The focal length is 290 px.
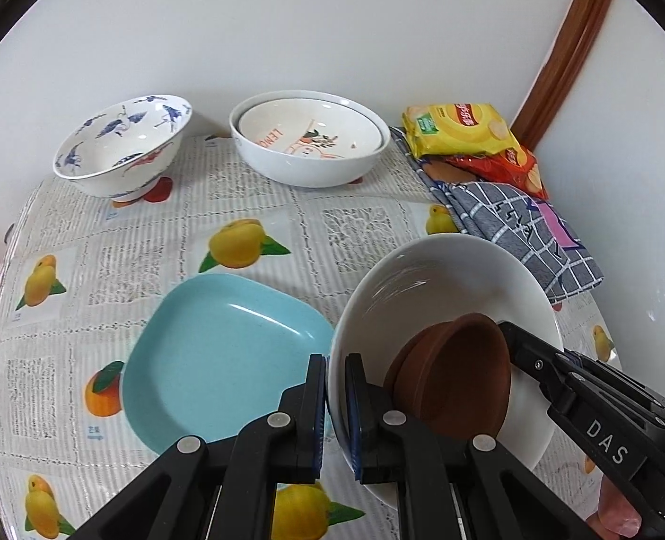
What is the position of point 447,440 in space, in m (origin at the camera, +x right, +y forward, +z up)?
(0.033, 0.067, -0.048)

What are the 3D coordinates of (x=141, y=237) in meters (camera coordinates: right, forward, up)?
(-0.201, 0.258, 0.038)

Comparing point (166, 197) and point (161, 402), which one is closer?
point (161, 402)

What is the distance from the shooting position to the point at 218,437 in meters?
0.17

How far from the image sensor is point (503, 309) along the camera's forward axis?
0.442ft

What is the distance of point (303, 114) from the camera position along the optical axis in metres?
0.38

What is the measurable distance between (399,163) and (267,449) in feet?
1.41

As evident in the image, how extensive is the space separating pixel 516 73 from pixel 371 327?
65.0 cm

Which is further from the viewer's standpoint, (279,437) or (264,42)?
(264,42)

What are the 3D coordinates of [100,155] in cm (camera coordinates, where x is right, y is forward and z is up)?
(-30.8, 27.3, 15.9)

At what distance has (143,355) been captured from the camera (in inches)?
6.55

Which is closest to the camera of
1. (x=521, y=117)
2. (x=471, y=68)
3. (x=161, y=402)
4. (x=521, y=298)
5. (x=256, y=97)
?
(x=521, y=298)

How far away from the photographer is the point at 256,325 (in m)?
0.22

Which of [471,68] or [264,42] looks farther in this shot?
[471,68]

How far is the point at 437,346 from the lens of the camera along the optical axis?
0.10 metres

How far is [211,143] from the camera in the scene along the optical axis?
1.196 feet

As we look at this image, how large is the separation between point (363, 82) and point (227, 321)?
1.351ft

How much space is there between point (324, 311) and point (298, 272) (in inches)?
1.80

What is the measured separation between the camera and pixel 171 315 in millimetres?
192

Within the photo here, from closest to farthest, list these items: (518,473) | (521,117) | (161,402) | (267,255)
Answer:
(518,473)
(161,402)
(267,255)
(521,117)

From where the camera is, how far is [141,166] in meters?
0.23

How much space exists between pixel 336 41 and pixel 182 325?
1.368ft

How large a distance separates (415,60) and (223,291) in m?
0.46
